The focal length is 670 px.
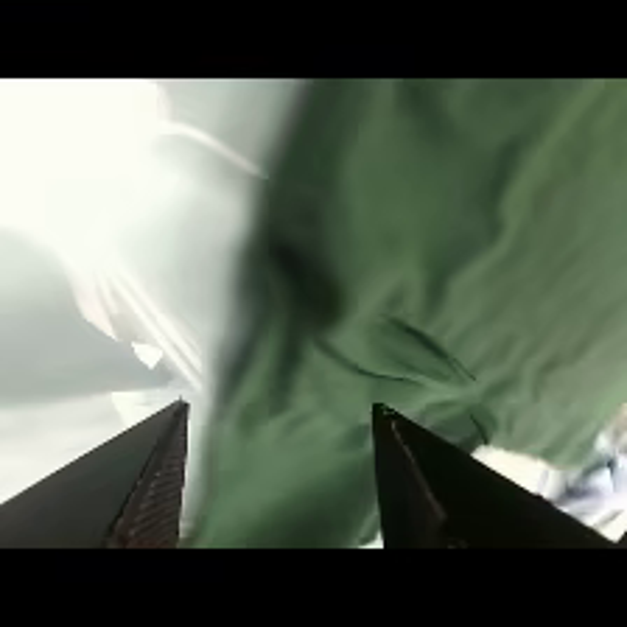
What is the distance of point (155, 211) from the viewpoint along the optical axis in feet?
0.467

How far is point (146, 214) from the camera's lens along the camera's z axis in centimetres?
14.2

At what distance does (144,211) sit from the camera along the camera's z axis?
14.0 cm
